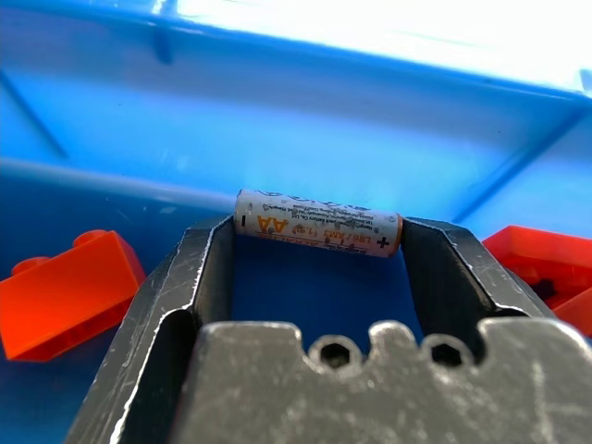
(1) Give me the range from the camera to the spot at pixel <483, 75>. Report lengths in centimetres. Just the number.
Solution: 6.6
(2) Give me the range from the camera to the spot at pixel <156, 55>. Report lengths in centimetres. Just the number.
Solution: 7.0
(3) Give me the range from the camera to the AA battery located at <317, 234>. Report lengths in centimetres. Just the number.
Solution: 10.0
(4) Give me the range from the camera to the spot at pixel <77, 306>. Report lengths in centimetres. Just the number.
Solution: 8.4
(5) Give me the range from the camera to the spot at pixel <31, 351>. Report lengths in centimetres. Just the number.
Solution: 8.1
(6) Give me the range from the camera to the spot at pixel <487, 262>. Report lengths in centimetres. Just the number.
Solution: 7.1
